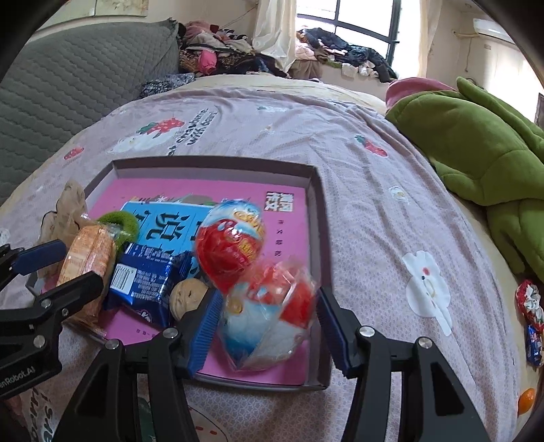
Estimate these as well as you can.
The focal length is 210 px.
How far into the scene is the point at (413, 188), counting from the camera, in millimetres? 277
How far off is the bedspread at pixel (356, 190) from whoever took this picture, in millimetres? 258
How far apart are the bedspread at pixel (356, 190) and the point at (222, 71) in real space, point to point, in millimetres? 1600
